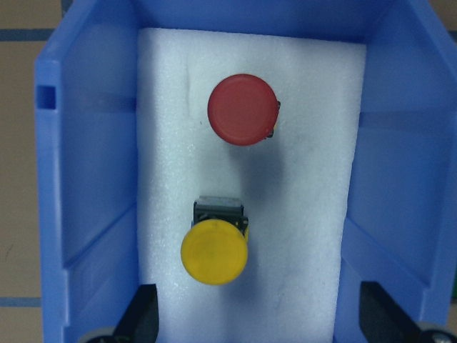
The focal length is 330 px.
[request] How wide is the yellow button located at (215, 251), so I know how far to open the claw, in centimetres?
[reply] The yellow button located at (215, 251): about 3.8 centimetres.
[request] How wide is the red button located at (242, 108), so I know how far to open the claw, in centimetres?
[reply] The red button located at (242, 108): about 3.8 centimetres.
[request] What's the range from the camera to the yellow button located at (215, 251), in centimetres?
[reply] Estimated at 19.5 centimetres.
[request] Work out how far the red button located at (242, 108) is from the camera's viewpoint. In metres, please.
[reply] Around 0.175 metres.
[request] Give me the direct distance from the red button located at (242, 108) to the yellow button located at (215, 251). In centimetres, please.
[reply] 8.4 centimetres
